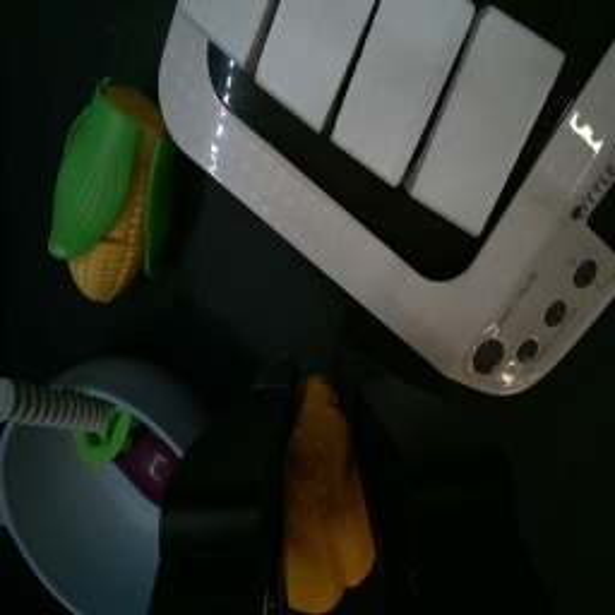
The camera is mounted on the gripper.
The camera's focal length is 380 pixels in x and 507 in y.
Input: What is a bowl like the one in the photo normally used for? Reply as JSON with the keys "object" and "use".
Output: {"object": "bowl", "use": "holding or mixing food"}
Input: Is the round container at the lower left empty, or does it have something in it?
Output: Has something in it
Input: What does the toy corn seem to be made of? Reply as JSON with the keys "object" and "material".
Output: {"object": "toy corn", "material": "plastic"}
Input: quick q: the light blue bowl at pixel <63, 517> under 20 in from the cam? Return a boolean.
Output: true
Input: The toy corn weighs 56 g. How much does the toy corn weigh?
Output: The toy corn weighs 56 g.
